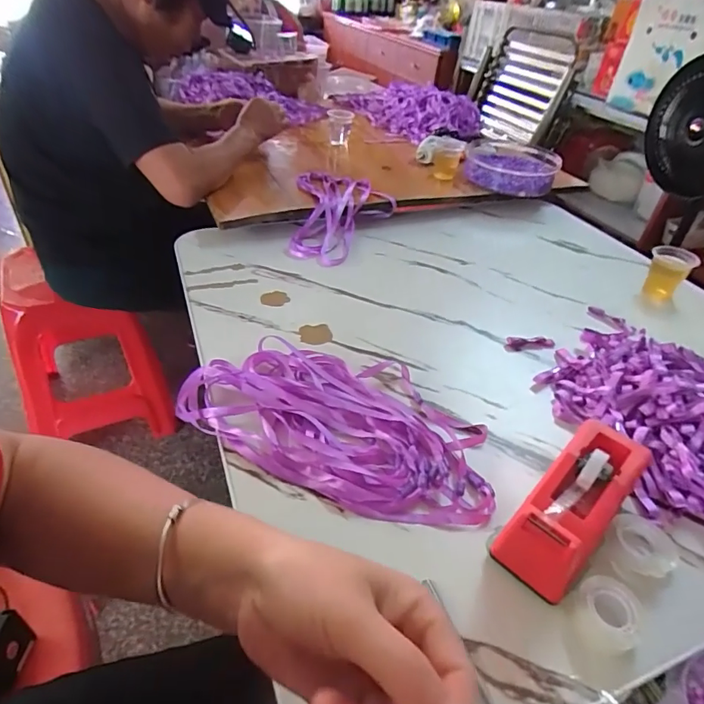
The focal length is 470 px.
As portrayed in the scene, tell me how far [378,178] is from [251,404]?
0.739 metres

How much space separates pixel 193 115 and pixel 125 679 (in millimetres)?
1186

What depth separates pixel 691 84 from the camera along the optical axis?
47.01 inches

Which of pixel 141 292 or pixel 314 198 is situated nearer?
pixel 314 198

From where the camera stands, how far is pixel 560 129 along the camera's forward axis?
7.255ft

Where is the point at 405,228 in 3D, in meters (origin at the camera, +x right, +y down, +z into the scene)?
(0.106, -0.242, 0.930)

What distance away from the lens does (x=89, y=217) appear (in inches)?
38.54

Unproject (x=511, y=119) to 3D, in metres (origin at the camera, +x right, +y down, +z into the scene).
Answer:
(0.807, -1.173, 2.394)

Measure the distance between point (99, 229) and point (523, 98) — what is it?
2.265 m

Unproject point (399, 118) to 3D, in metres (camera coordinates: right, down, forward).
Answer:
(0.140, -0.691, 1.406)

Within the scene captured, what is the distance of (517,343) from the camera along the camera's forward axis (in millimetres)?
640

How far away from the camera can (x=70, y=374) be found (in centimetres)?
163.1

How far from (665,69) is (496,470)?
181.7 centimetres

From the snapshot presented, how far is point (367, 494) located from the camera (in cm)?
42.2

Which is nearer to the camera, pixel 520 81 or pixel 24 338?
pixel 24 338

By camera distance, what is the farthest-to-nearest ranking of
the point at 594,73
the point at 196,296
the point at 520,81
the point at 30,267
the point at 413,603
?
1. the point at 520,81
2. the point at 594,73
3. the point at 30,267
4. the point at 196,296
5. the point at 413,603

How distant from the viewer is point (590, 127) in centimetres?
245.3

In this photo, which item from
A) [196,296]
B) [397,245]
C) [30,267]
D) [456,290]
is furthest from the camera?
[30,267]

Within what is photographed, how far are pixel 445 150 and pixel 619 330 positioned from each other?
622mm

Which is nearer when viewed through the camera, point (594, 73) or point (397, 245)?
point (397, 245)

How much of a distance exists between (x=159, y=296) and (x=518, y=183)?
0.831 meters

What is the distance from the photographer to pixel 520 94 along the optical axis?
2.400 m

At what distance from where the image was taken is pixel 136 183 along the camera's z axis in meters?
0.873
